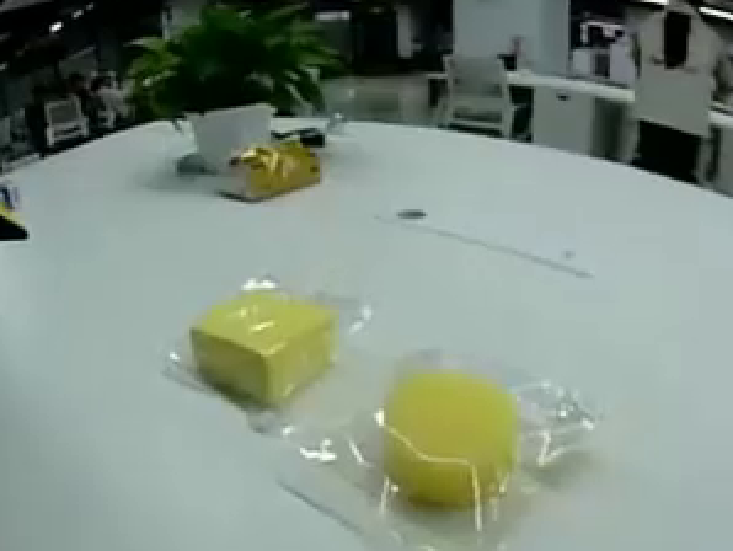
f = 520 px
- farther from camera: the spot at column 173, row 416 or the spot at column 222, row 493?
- The spot at column 173, row 416
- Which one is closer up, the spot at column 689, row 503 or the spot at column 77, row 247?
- The spot at column 689, row 503
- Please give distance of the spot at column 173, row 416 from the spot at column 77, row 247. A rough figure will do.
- 47 cm
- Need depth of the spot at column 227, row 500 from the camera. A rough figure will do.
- 26 cm
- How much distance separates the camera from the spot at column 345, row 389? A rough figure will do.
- 35 cm
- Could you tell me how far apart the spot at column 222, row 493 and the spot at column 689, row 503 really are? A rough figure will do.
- 28 cm
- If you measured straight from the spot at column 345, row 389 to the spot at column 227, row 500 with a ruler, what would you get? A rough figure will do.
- 12 cm
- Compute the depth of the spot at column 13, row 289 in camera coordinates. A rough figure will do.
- 57 cm
